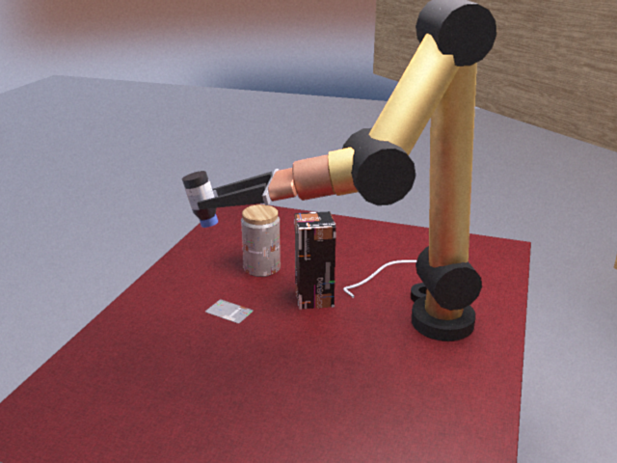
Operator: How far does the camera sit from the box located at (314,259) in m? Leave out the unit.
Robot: 1.30
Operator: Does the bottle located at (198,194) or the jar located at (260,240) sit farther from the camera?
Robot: jar
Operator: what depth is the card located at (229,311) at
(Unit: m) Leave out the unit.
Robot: 1.34
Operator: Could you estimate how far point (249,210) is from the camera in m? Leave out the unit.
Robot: 1.44
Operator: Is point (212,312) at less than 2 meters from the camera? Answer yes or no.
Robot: Yes.
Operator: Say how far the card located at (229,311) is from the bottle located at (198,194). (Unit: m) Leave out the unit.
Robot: 0.36
